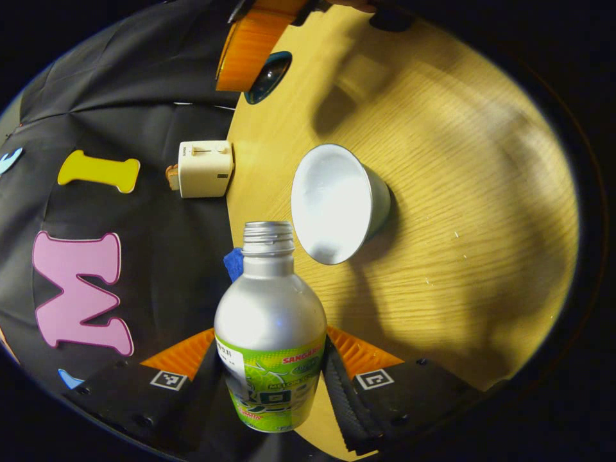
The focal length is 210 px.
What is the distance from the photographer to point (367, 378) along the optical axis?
0.065 metres

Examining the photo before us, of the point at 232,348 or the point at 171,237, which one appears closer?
the point at 232,348

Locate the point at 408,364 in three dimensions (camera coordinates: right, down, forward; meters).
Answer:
(0.053, 0.072, 0.072)

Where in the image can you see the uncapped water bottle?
(270, 333)

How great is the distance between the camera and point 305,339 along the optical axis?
89 millimetres

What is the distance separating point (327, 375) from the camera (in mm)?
89

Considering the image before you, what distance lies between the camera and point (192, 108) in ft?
1.481

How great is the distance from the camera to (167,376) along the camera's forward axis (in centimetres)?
5.1

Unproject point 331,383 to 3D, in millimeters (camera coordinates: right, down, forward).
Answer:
(17, 89, 79)

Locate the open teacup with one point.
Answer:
(339, 204)

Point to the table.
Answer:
(470,192)

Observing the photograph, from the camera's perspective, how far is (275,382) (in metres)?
0.081

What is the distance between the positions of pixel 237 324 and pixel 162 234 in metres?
0.484

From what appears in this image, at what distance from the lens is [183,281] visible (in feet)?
1.398

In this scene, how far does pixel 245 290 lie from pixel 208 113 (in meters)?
0.642

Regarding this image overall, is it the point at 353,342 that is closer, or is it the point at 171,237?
the point at 353,342

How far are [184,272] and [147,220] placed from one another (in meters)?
0.183

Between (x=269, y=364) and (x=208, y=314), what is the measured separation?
0.448 meters

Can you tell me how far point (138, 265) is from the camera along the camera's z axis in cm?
36.9
